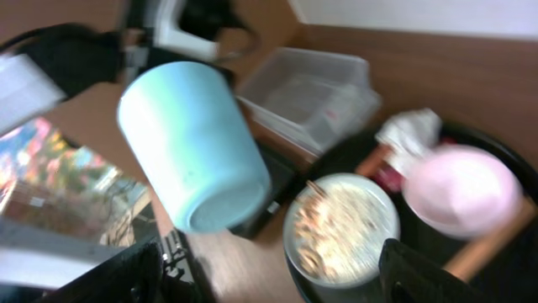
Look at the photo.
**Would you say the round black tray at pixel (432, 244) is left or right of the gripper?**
Right

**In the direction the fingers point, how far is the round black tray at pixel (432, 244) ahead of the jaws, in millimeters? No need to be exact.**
213 mm

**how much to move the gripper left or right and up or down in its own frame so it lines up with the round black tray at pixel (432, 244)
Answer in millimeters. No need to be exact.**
Right: 225 mm and down: 199 mm

